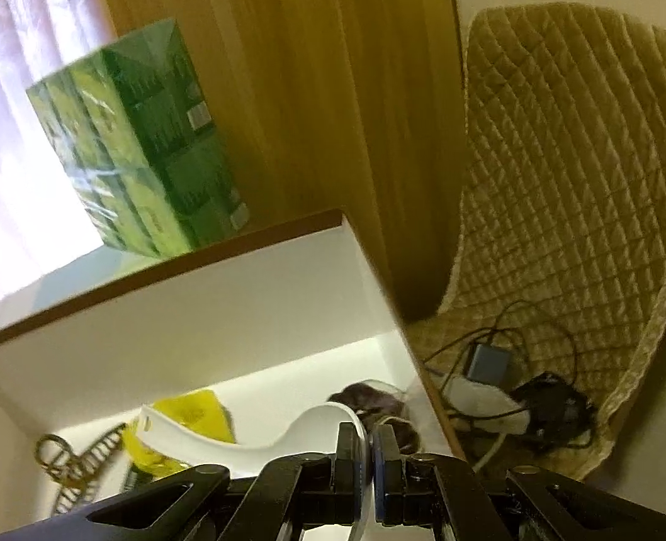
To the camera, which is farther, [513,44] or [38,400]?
[513,44]

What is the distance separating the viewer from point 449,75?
2.423ft

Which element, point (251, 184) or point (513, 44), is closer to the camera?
point (513, 44)

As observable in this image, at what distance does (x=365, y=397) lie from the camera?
10.47 inches

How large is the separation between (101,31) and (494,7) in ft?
3.680

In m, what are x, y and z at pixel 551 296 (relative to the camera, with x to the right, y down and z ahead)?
(0.309, 0.032, 0.616)

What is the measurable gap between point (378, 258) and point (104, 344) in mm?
612

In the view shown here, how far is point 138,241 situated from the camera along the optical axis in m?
0.558

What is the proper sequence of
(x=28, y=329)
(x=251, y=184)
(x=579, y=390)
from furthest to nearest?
(x=251, y=184)
(x=579, y=390)
(x=28, y=329)

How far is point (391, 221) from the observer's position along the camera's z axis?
840 mm

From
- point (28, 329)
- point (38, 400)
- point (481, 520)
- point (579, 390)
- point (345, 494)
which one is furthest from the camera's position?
point (579, 390)

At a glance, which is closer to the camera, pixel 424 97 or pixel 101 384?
pixel 101 384

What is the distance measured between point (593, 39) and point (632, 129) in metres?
0.112

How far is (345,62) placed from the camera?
664 millimetres

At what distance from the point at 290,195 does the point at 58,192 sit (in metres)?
1.043

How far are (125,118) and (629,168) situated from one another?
0.515 m

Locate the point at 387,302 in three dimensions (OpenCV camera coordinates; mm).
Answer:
(27, 16, 231)

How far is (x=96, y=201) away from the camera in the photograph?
1.845 ft

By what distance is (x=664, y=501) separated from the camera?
581mm

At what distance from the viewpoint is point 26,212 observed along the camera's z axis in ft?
4.373

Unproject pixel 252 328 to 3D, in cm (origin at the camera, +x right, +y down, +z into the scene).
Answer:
(-5.8, 4.1, 33.7)

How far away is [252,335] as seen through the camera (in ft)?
1.116

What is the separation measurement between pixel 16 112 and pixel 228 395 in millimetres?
1355
